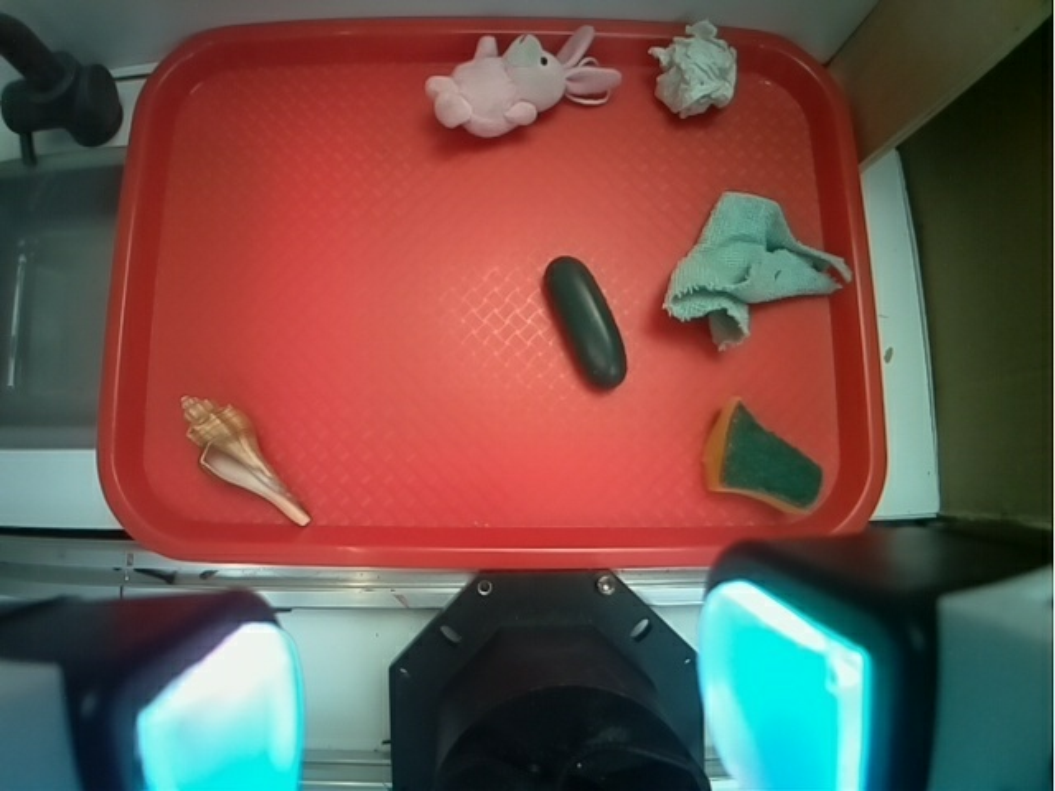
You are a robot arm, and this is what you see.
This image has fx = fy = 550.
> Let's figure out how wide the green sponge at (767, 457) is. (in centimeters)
about 3.6 cm
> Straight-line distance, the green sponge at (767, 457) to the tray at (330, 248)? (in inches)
about 10.2 in
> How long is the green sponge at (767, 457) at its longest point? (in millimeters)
about 60 mm
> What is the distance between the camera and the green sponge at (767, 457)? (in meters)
about 0.269 m
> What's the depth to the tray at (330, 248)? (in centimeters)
about 30.5 cm
